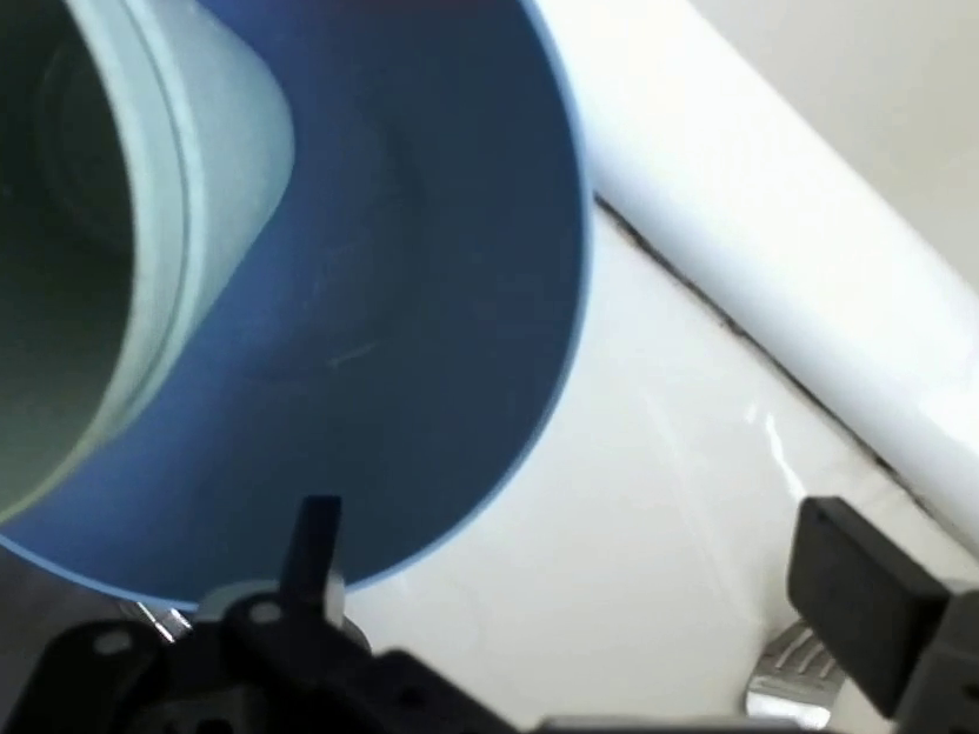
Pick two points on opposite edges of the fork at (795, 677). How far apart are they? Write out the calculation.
Real size ≈ 2.6 cm
Edge pixels: (758, 662), (837, 694)
Apparent size = √((837 - 758)² + (694 - 662)²) = 85 px
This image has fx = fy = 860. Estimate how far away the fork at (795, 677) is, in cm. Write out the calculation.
Depth = focal length × real size / apparent size = 860 × 2.6 / 85 = 26.3 cm
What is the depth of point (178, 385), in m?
0.247
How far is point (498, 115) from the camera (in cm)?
18.5
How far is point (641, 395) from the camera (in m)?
0.242
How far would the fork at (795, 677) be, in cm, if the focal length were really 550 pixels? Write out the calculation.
Depth = focal length × real size / apparent size = 550 × 2.6 / 85 = 16.8 cm
